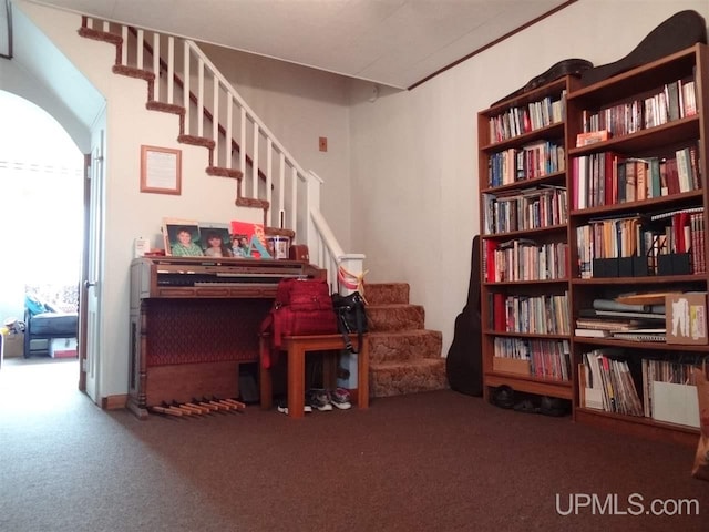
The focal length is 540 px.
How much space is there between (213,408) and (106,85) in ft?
7.23

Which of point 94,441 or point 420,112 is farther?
point 420,112

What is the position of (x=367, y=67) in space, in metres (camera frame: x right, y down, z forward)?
(0.10, -1.60, 4.38)

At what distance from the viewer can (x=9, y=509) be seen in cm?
177

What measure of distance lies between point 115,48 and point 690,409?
3934 millimetres

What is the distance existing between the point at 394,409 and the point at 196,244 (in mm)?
1656

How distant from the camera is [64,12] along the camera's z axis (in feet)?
11.4

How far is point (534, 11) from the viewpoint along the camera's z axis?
11.5 ft

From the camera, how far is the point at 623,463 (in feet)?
7.27

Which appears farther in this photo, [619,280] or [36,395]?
[36,395]

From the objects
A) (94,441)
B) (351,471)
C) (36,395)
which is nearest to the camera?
(351,471)

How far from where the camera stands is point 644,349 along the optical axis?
280cm

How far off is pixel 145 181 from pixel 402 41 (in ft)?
6.76

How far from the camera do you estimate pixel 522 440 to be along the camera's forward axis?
258 centimetres

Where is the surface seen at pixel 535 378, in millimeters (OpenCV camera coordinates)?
(1081, 671, 3244)

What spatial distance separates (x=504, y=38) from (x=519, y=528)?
331cm

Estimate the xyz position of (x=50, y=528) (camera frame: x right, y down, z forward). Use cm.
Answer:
(-90, 78, 162)

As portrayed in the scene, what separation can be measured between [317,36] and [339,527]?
3291 mm

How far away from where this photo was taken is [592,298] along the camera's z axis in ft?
10.1

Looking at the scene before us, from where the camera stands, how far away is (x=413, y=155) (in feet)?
15.4

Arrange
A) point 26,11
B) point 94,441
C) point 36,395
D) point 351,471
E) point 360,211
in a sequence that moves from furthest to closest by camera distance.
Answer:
point 360,211 → point 36,395 → point 26,11 → point 94,441 → point 351,471

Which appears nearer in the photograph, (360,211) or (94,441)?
(94,441)

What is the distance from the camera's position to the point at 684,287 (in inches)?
103
